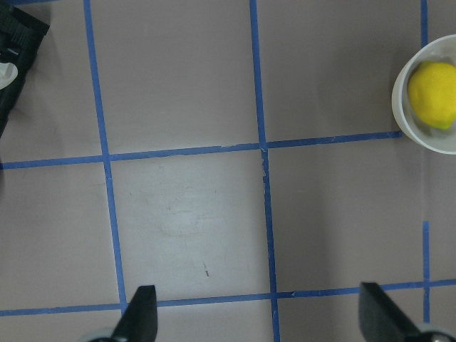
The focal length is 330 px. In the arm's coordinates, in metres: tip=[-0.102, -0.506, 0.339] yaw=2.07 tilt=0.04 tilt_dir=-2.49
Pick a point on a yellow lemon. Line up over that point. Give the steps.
Yellow lemon: at (432, 82)
Where the gripper would land: (241, 193)
Gap right in the picture ≈ 0.256 m
Gap up in the picture ≈ 0.153 m
Picture right, in the arm's axes = (cos(yaw), sin(yaw)) = (cos(2.07), sin(2.07)) = (-0.479, 0.878)
Picture up, in the arm's axes = (-sin(yaw), cos(yaw)) = (-0.878, -0.479)
Move = gap right * picture right + gap up * picture up = 0.256 * (-0.479, 0.878) + 0.153 * (-0.878, -0.479) = (-0.257, 0.151) m
Target = tip + move = (-0.102, -0.506) + (-0.257, 0.151) = (-0.359, -0.355) m
Distance to move = sqrt((-0.257)^2 + 0.151^2) = 0.298 m
Already lined up (within 0.02 m)? 0.298 >= 0.02, so no
